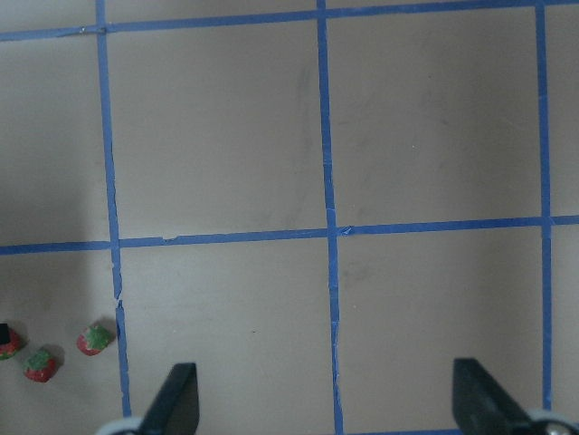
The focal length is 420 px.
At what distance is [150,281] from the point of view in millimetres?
474

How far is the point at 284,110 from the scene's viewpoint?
0.458 metres

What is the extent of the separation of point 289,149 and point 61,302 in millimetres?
311

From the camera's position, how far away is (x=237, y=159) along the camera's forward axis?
1.519 ft

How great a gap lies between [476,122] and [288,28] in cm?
22.8

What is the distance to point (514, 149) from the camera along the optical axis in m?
0.457

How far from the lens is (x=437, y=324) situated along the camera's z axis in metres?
0.471

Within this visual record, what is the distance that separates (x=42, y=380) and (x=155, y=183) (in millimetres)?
250

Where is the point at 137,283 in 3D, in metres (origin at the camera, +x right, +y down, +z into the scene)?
(-0.172, 0.072, 0.474)

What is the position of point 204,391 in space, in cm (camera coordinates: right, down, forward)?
(-10.0, 19.8, 48.2)

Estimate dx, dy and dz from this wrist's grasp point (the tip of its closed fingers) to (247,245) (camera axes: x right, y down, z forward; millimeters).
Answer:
(-61, -29, 309)

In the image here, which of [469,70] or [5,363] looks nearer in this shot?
[469,70]

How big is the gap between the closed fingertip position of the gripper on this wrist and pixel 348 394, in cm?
35.3

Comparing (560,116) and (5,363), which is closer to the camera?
(560,116)

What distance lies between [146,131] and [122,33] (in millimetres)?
109

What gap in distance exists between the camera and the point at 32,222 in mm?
471

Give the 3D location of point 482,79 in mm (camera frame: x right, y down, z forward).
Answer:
(207, -151, 452)

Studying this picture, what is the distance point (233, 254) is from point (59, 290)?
0.203 m

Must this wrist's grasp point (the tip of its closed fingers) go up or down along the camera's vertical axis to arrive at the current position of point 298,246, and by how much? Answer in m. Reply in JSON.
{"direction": "up", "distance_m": 0.027}

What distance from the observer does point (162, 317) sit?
0.476m

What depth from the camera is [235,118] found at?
1.509 ft

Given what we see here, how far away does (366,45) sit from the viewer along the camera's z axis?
45.2 cm

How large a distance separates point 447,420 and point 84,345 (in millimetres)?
411

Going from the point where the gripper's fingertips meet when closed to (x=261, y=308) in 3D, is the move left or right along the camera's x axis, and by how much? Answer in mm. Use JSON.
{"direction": "left", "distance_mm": 45}
